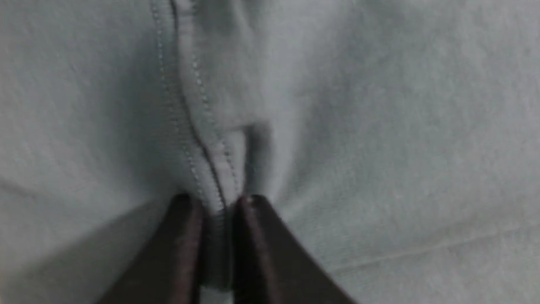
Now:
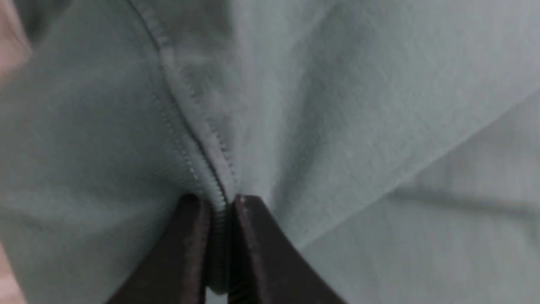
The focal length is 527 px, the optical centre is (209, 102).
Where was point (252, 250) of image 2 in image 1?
on the gripper
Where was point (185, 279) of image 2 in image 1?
on the gripper
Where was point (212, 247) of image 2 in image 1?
on the gripper
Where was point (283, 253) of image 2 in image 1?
on the gripper
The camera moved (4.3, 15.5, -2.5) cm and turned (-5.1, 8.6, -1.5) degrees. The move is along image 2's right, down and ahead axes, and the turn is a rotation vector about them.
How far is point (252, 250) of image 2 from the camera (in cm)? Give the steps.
Same point in image 1: it moves with the camera, so can't triangulate
Estimated depth ≈ 9.0 cm
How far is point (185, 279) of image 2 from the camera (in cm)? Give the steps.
Same point in image 1: it moves with the camera, so can't triangulate
Estimated depth ≈ 8.1 cm
